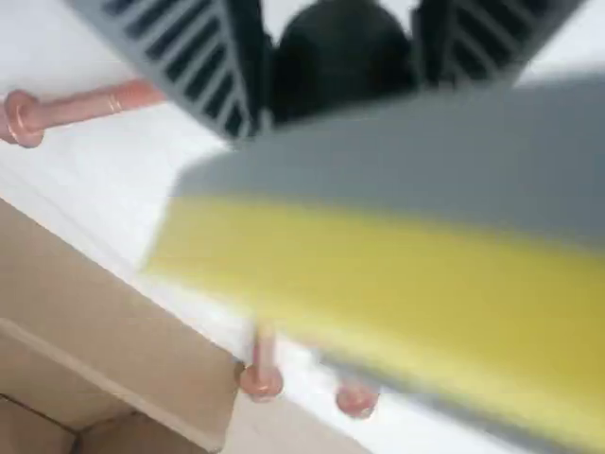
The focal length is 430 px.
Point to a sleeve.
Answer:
(340, 52)

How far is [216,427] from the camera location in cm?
23.4

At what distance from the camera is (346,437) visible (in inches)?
8.98
